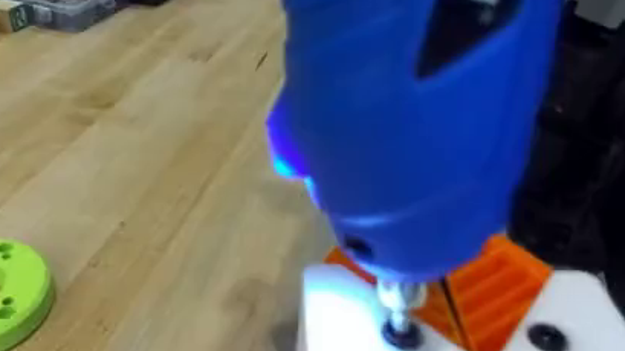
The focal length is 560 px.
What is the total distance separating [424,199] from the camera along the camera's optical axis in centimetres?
9.7

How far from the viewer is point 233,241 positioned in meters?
0.408

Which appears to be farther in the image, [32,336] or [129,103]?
[129,103]

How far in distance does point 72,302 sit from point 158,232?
0.083 meters

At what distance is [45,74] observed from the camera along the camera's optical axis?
58.6 centimetres

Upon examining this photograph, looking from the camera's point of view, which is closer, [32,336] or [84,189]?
[32,336]

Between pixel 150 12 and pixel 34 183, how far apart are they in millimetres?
399

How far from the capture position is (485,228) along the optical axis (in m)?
0.108

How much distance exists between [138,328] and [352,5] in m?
0.298

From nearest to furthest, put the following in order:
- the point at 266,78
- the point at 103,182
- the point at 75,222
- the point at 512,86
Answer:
the point at 512,86 < the point at 75,222 < the point at 103,182 < the point at 266,78

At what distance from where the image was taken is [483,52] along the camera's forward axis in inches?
3.41

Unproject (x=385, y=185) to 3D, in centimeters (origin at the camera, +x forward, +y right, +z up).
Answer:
(9.6, 1.3, -0.2)

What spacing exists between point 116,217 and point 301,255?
5.64 inches

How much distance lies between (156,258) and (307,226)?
117mm

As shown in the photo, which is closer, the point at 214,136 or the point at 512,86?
the point at 512,86

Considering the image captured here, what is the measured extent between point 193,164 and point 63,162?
0.358 feet

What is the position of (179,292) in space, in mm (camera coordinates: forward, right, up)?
(362, -88, -78)

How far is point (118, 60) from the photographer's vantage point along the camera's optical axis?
0.632m

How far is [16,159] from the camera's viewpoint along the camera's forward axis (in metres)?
0.458

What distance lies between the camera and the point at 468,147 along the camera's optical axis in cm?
9.4

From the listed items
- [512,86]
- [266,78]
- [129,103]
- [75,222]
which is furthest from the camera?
[266,78]

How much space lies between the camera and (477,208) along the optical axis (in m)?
0.103

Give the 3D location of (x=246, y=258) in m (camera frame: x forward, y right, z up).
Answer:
(0.395, -0.047, -0.060)
